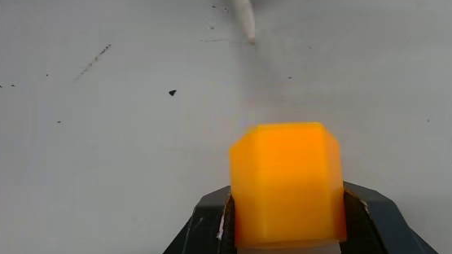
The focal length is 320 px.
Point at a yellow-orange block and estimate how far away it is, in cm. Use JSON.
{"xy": [286, 164], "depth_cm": 7.9}
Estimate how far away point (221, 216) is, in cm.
7.3
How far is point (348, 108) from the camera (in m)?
0.112
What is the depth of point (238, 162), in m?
0.089
